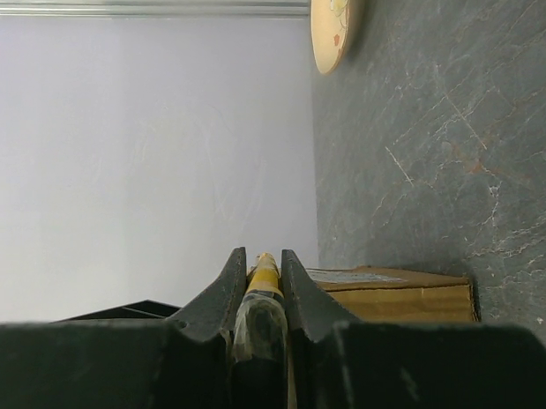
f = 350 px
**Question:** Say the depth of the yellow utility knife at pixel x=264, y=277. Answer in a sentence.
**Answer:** The depth at the yellow utility knife at pixel x=264, y=277 is 4.3 inches.

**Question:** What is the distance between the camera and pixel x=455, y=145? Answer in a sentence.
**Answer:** The camera is separated from pixel x=455, y=145 by 8.8 inches.

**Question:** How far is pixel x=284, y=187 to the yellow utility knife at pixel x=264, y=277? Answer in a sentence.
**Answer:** The distance from pixel x=284, y=187 to the yellow utility knife at pixel x=264, y=277 is 25.2 inches.

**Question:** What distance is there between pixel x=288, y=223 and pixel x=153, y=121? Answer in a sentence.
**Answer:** Measured point to point, pixel x=288, y=223 and pixel x=153, y=121 are 14.3 inches apart.

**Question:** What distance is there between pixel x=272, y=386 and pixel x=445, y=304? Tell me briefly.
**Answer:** Straight-line distance, pixel x=272, y=386 to pixel x=445, y=304: 6.7 inches.

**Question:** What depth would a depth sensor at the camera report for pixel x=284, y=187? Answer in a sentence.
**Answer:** Seen from the camera, pixel x=284, y=187 lies at a depth of 29.3 inches.

